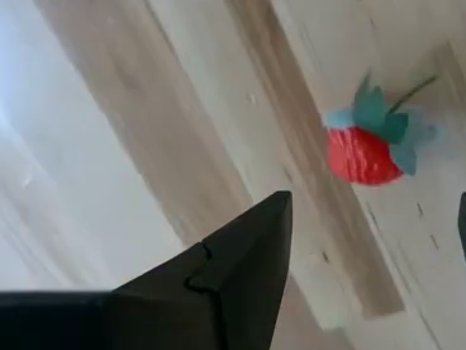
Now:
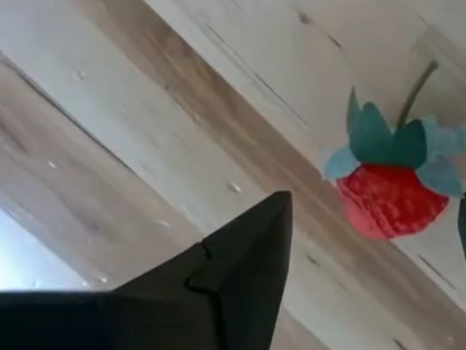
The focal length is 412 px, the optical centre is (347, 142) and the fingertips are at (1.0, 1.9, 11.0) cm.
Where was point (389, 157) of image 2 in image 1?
[376, 130]
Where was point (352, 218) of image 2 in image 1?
[331, 158]
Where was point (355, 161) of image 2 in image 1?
[351, 122]
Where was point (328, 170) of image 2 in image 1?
[328, 119]
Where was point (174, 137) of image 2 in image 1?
[220, 45]
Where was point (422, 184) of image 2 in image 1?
[390, 157]
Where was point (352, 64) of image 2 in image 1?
[378, 44]
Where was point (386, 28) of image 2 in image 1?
[415, 30]
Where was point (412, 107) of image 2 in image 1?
[406, 101]
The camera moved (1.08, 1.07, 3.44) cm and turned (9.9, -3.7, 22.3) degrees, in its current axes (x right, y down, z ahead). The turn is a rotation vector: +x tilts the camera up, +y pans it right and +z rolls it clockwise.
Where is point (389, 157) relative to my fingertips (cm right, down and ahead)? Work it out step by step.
Match in image 1: (376, 130)
Lens distortion: small
Corrected for the turn = (376, 130) rotated by (-9.9, 3.7, -22.3) degrees = (410, 184)
Disparity in y = 184 - 157 = 27 px
Pixels from centre = 184 - 142 = 42 px
Depth = (focal length * move down - pixels from centre * move ahead) / disparity = (412 * 1.07 - 42 * 3.44) / 27 = (440.84 - 144.48) / 27 = 296.36 / 27 = 11.0 cm
Right of the camera = (x - centre x) * depth / focal length = (389 - 347) * 11.0 / 412 = 1.1 cm
Down from the camera = (y - centre y) * depth / focal length = (157 - 142) * 11.0 / 412 = 0.4 cm
Offset = (right, down, depth) - fingertips = (1.1, 0.4, 11.0) - (1.0, 1.9, 11.0) = (0.1, -1.5, 0.0) cm
Between the fingers? maybe
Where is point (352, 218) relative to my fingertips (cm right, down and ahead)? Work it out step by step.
Match in image 1: (331, 158)
Lens distortion: small
Corrected for the turn = (331, 158) rotated by (-9.9, 3.7, -22.3) degrees = (378, 229)
Disparity in x = 378 - 352 = 26 px
Pixels from centre = 378 - 347 = 31 px
Depth = (focal length * move right - pixels from centre * move ahead) / disparity = (412 * 1.08 - 31 * 3.44) / 26 = (444.96 - 106.64) / 26 = 338.32 / 26 = 13.0 cm
Right of the camera = (x - centre x) * depth / focal length = (352 - 347) * 13.0 / 412 = 0.2 cm
Down from the camera = (y - centre y) * depth / focal length = (218 - 142) * 13.0 / 412 = 2.4 cm
Offset = (right, down, depth) - fingertips = (0.2, 2.4, 13.0) - (1.0, 1.9, 11.0) = (-0.8, 0.5, 2.0) cm
Between the fingers? no
